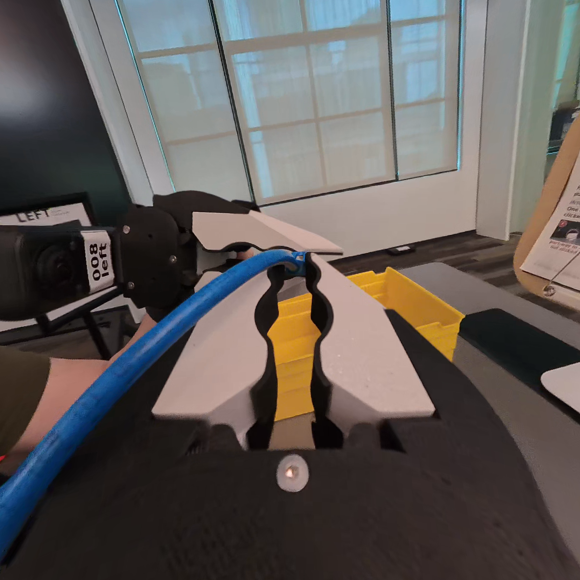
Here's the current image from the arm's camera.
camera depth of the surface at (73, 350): 2.277 m
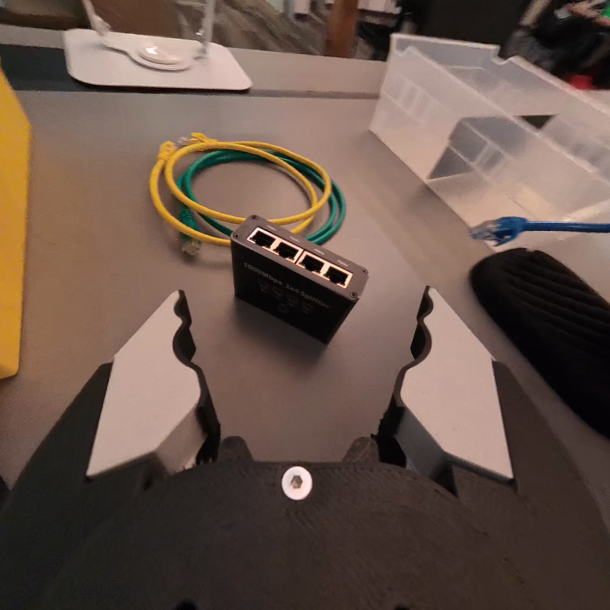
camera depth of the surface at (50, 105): 0.275 m
